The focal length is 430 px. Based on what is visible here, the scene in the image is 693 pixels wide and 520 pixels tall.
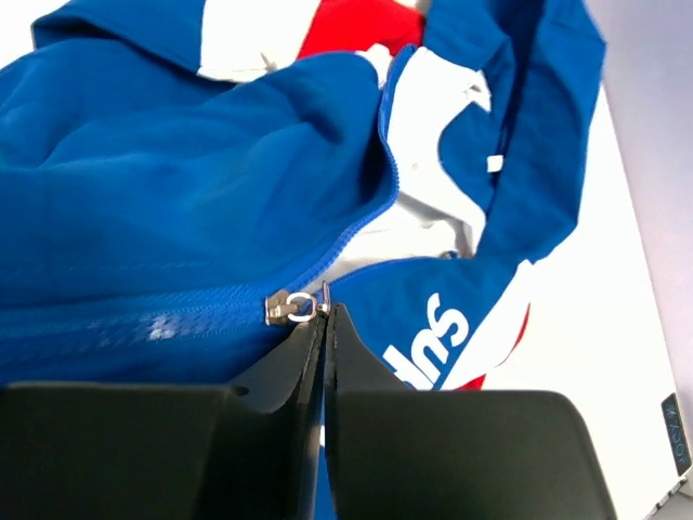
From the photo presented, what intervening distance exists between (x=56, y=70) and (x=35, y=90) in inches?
0.71

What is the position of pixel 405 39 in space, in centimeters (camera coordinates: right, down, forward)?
(5.1, -19.7, 36.5)

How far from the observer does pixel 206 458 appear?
1.23 inches

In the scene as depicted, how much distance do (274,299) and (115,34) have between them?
23.3cm

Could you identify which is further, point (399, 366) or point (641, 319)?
point (641, 319)

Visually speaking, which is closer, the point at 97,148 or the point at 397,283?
the point at 97,148

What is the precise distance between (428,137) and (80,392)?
39.5cm

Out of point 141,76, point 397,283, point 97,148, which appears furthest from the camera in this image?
point 397,283

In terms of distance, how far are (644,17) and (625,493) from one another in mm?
548

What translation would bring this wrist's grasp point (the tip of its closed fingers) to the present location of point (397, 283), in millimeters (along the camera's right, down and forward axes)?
(45, -4, 175)

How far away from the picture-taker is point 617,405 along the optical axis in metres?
0.507

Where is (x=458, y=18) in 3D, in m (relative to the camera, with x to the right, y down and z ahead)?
(0.100, -0.222, 0.377)

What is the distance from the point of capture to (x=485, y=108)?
1.340 feet

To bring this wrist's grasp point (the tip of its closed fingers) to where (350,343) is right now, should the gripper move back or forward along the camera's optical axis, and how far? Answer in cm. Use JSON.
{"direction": "back", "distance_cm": 4.5}

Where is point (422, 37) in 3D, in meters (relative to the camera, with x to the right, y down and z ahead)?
(0.067, -0.201, 0.370)

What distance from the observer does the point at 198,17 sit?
27.5cm

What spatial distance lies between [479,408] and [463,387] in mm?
366

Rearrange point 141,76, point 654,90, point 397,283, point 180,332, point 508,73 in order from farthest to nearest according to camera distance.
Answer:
point 654,90 > point 508,73 > point 397,283 > point 141,76 > point 180,332

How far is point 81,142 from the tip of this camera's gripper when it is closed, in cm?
16.7

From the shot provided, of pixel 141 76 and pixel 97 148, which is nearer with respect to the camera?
pixel 97 148

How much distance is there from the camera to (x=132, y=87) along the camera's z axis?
26.5 cm

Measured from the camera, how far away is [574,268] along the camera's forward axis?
478mm

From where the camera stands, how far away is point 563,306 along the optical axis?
0.469m

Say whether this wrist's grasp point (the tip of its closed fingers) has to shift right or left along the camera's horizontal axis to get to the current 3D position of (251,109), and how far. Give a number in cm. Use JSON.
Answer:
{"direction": "left", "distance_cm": 5.2}

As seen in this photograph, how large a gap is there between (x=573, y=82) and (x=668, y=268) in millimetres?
285

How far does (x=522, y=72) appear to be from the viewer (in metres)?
0.399

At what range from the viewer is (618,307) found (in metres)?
0.510
